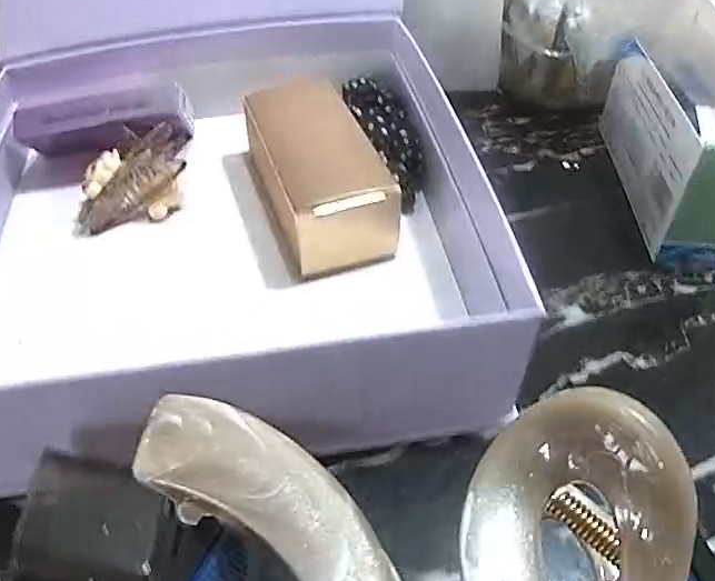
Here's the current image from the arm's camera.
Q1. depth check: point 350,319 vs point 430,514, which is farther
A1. In terms of distance to the camera, between point 350,319 and point 430,514 the larger belongs to point 350,319.

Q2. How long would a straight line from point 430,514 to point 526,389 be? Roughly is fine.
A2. Point 430,514 and point 526,389 are 7 cm apart.

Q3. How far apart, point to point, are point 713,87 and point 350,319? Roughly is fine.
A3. The actual distance between point 713,87 and point 350,319 is close to 21 cm.

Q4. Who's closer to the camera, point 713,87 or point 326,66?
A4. Looking at point 713,87 and point 326,66, what sits nearer the lens is point 713,87.

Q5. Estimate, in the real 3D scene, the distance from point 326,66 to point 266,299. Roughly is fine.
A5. As the crow flies, point 326,66 to point 266,299 is 15 cm.

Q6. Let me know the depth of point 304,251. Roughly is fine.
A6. In this image, the depth of point 304,251 is roughly 28 cm.

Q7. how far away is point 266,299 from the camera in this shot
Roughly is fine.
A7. Point 266,299 lies at roughly 28 cm from the camera.

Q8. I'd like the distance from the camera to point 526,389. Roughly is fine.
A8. Point 526,389 is at a depth of 26 cm.

